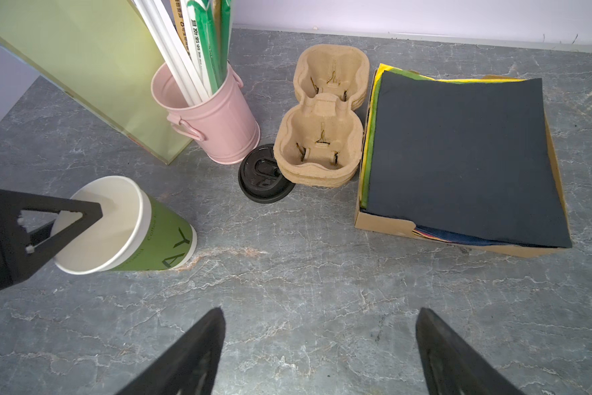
To pan the camera from the cup seen at (161, 239) toward the lid seen at (262, 177), which way should it turn, left or right?
Answer:
right
If you trim the photo inward from its left edge, which gets cut off first, the cup seen at (161, 239) or the carriers seen at (322, 145)?
Answer:
the cup
Would you agree or disagree with calling it a mistake to say the lid seen at (262, 177) is left of the gripper from the camera's view?
Answer:
disagree
